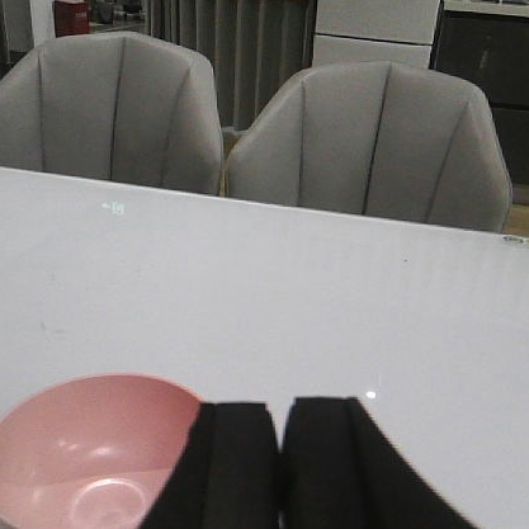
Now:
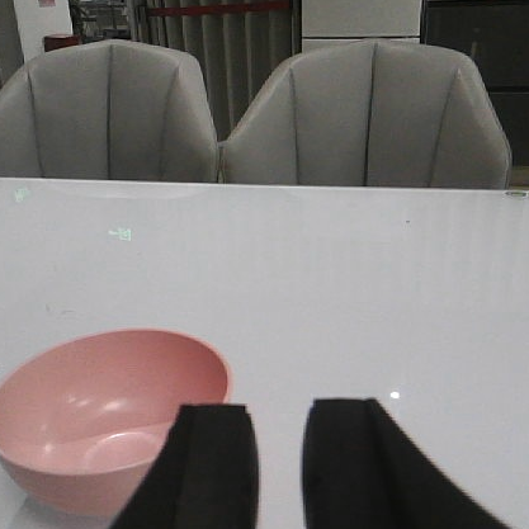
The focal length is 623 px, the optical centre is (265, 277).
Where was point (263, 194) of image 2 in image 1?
[264, 214]
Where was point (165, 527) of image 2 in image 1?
on the gripper
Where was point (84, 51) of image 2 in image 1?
[96, 41]
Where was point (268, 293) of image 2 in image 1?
[261, 329]
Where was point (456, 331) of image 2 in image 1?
[441, 390]
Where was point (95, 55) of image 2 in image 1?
[108, 47]
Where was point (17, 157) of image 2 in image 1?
[20, 143]
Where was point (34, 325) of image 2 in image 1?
[28, 343]
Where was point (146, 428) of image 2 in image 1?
[131, 474]
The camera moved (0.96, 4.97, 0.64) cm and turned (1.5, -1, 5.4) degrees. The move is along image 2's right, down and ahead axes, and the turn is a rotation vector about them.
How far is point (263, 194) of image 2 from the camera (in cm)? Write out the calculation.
Same point in image 1: (264, 214)
Lens distortion: small
Corrected for the turn = (264, 214) rotated by (-1.5, 1, -5.4) degrees = (270, 230)
Disparity in y = 230 - 194 = 36 px
Pixels from centre = 230 - 277 = -47 px
Depth = (focal length × move down - pixels from centre × move ahead) / disparity = (623 × 4.97 - (-47) × 0.64) / 36 = (3096.31 - (-30.08)) / 36 = 3126.39 / 36 = 86.8 cm
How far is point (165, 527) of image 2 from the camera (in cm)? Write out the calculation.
Same point in image 1: it moves with the camera, so can't triangulate
Depth ≈ 7.9 cm
